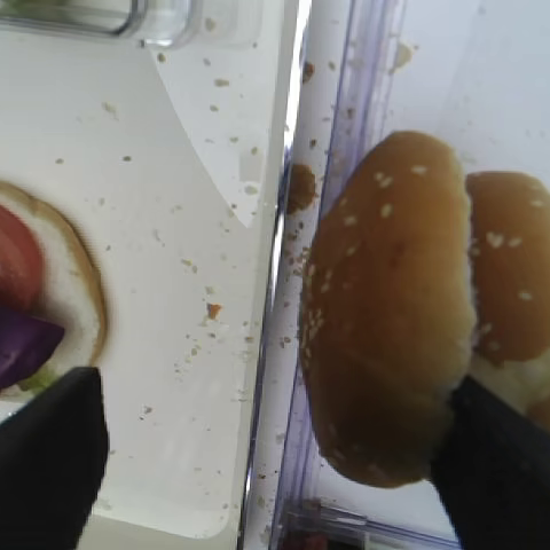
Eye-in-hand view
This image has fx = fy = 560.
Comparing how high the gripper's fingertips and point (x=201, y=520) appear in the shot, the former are higher.
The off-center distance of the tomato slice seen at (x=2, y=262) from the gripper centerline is 9.6 centimetres to the left.
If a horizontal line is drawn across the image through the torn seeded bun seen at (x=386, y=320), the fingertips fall below it.
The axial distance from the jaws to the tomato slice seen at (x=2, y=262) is 9.1 centimetres.
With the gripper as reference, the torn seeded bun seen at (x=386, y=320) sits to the right.
